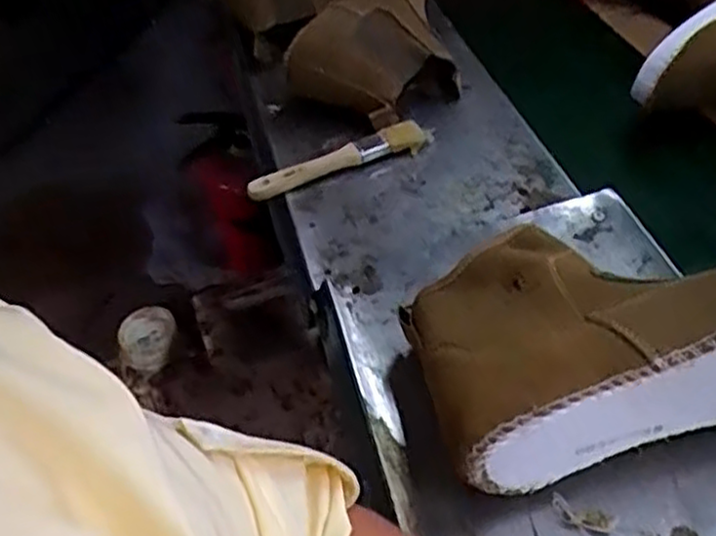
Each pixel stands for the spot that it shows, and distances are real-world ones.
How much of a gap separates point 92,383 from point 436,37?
0.63 meters

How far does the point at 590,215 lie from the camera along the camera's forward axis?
21.81 inches

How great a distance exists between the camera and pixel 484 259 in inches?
18.48

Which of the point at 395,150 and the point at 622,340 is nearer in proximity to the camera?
the point at 622,340

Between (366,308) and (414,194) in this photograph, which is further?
(414,194)

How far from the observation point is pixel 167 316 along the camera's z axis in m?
0.98

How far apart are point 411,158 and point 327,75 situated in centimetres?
14.4

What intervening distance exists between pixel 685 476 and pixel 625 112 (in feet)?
1.27

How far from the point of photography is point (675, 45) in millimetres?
662

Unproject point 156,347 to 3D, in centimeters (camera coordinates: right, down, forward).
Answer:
(-26.3, 10.4, 96.1)

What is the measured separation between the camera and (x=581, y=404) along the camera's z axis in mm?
369

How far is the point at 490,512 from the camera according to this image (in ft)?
1.36

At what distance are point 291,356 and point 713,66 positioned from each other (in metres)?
0.61

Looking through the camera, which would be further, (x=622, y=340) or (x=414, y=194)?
(x=414, y=194)

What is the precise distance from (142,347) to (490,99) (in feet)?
1.80

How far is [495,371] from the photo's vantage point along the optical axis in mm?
386

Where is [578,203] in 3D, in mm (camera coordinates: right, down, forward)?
(167, -49, 558)

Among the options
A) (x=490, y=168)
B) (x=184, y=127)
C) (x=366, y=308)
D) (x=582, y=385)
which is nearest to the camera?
(x=582, y=385)

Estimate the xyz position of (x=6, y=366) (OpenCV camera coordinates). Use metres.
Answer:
(-0.091, 0.026, 0.190)

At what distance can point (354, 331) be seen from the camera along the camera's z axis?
1.691 ft

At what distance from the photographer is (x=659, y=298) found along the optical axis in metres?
0.38

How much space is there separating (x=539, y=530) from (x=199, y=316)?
2.144 feet

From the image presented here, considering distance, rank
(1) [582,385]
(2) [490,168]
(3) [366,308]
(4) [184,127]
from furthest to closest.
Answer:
(4) [184,127] > (2) [490,168] > (3) [366,308] > (1) [582,385]
